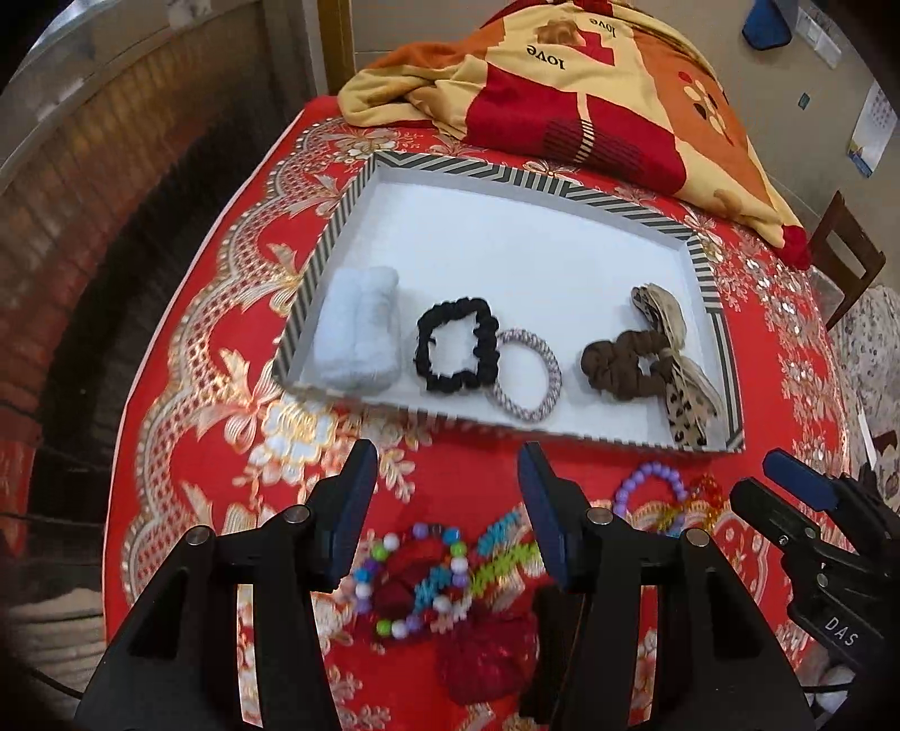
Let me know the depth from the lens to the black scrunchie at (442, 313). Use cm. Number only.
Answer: 22.7
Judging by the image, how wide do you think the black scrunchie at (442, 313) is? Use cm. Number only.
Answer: 5.1
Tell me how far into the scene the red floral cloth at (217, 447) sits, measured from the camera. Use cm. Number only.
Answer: 19.8
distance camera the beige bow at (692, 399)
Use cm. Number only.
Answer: 19.4
